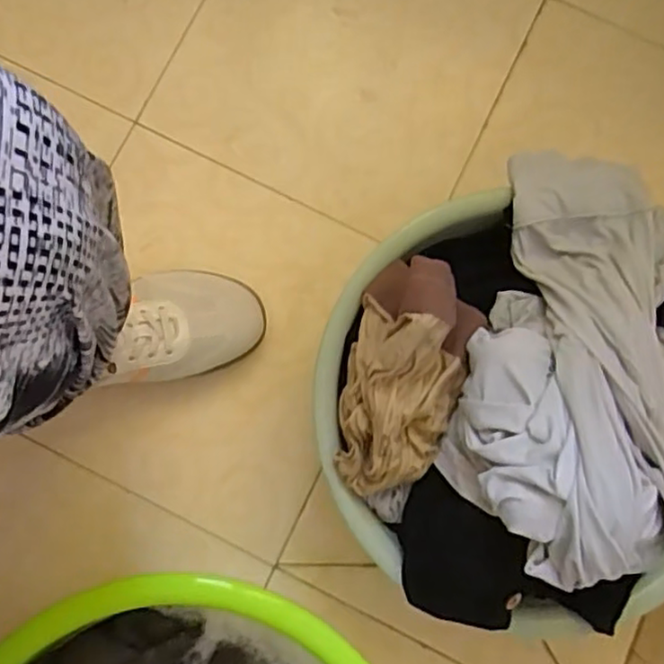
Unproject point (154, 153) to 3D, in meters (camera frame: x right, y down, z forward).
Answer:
(-0.170, -0.170, 0.583)

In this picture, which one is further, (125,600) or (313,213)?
(313,213)

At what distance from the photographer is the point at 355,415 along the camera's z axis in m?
0.435

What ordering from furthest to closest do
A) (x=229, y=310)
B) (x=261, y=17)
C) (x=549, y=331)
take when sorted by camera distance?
(x=261, y=17), (x=229, y=310), (x=549, y=331)

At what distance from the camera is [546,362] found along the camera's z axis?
423 mm

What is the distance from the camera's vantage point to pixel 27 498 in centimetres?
55.3

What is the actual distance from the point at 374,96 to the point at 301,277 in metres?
0.191

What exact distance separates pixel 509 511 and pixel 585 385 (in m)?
0.087

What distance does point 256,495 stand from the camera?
1.870 feet

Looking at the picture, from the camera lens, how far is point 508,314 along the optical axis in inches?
18.62

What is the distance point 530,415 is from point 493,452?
31mm

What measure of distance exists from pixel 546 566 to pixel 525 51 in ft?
1.549

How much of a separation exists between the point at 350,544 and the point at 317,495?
51 mm

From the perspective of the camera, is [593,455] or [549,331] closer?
[593,455]

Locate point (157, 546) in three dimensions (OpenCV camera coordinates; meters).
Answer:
(-0.153, 0.186, 0.564)

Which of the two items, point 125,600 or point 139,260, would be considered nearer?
point 125,600

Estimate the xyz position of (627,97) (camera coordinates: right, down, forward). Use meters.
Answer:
(0.278, -0.222, 0.604)

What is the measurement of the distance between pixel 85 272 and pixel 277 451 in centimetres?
40.4

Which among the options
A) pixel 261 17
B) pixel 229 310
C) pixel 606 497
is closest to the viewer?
pixel 606 497

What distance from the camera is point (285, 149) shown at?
1.947ft

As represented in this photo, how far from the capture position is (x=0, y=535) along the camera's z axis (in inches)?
21.61

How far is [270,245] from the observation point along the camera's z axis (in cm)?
58.8

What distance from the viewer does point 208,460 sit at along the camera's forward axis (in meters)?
0.574
